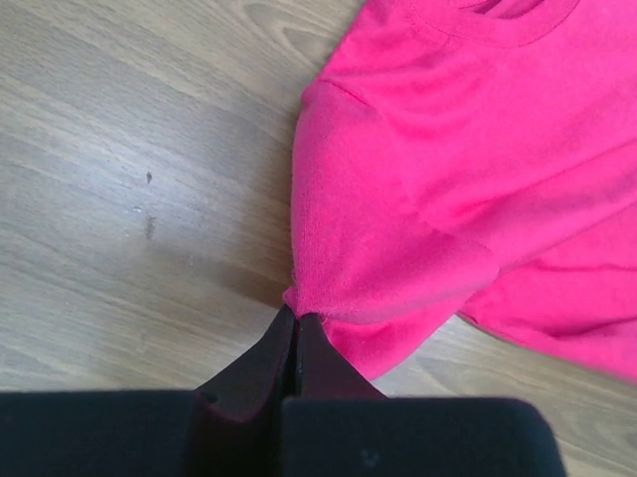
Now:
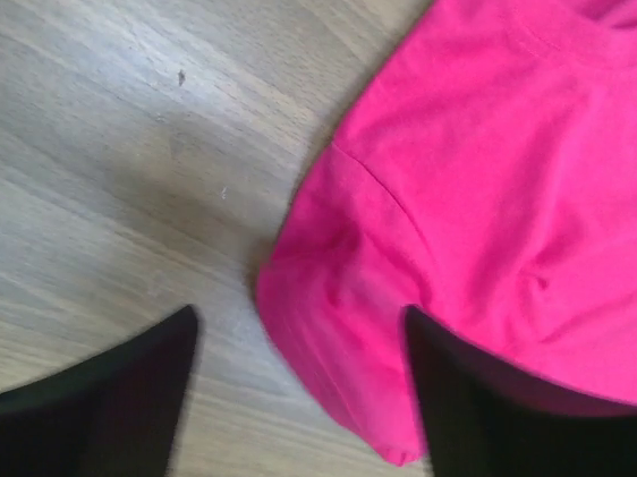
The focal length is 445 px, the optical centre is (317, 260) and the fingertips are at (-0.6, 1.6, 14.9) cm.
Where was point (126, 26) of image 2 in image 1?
[104, 146]
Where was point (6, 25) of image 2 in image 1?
[16, 157]
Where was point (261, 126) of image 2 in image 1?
[214, 205]
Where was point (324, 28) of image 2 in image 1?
[254, 127]
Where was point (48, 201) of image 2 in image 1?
[51, 283]
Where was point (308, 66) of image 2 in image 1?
[246, 156]
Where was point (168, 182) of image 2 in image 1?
[145, 257]
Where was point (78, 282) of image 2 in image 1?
[77, 347]
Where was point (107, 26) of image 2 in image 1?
[90, 148]
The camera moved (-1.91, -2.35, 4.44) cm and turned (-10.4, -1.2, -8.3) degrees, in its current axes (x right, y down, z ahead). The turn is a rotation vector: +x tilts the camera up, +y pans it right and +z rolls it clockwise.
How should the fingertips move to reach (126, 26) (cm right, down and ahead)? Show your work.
Match in image 1: (104, 146)
Lens distortion: small
With the camera's turn undone = (104, 146) rotated by (10.4, 1.2, 8.3) degrees = (126, 25)
Parallax in y = 25 - 26 = -1 px, too small to triangulate
Depth ≈ 16.3 cm
Right of the camera ≈ -7.1 cm
Down from the camera ≈ -8.7 cm
From the fingertips = (right, down, depth) - fingertips = (-7.1, -8.7, 16.3) - (-0.6, 1.6, 14.9) = (-6.5, -10.3, 1.4) cm
Between the fingers? no
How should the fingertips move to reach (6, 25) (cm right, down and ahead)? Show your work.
Match in image 1: (16, 157)
Lens distortion: small, but the parallax is too slight for a reliable depth
Depth ≈ 15.2 cm
Right of the camera ≈ -10.8 cm
Down from the camera ≈ -8.1 cm
From the fingertips = (right, down, depth) - fingertips = (-10.8, -8.1, 15.2) - (-0.6, 1.6, 14.9) = (-10.2, -9.7, 0.3) cm
Between the fingers? no
